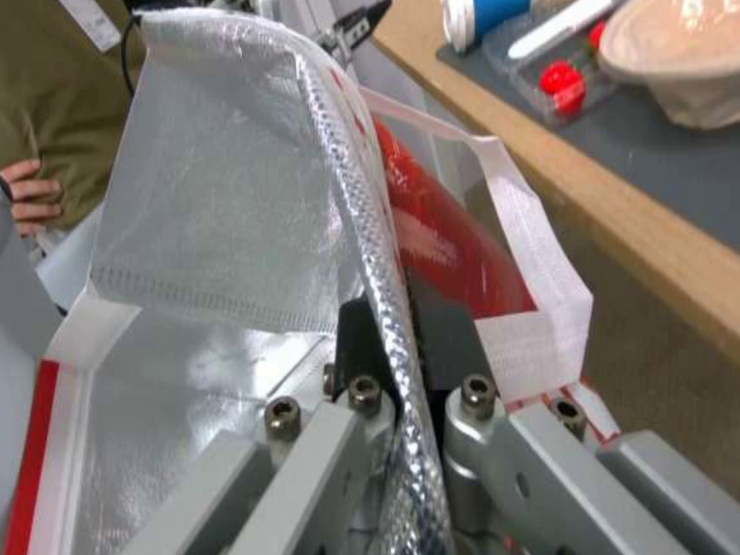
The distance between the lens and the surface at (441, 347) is 11.0cm.
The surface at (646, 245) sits 28.8cm from the camera.
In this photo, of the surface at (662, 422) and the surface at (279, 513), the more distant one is the surface at (662, 422).
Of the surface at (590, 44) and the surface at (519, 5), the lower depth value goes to the surface at (590, 44).
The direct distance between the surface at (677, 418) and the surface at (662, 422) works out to 2.8cm.
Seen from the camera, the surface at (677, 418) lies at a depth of 88.3cm.
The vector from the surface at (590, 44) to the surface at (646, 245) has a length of 21.6cm.
